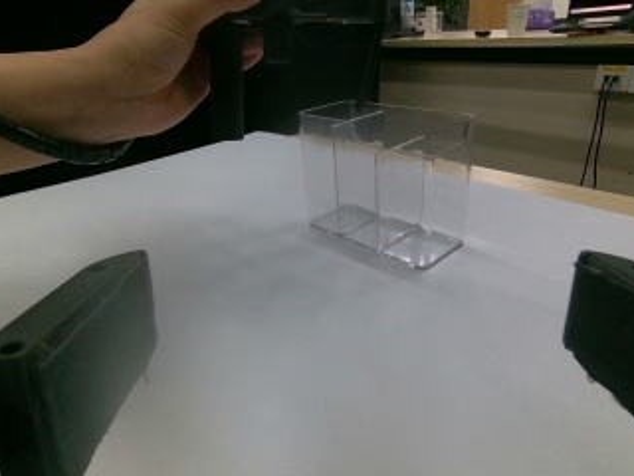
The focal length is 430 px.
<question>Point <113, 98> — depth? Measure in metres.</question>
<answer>About 0.256 metres from the camera.</answer>
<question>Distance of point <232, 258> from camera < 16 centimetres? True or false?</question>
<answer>false</answer>
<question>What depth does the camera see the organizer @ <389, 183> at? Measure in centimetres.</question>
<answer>The depth is 29.8 centimetres.</answer>
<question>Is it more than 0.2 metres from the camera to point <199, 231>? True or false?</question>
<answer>true</answer>
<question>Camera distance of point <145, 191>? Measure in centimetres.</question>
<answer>It's about 50.5 centimetres away.</answer>
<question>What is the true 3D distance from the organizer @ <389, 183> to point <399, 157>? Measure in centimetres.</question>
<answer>They're about 2.2 centimetres apart.</answer>
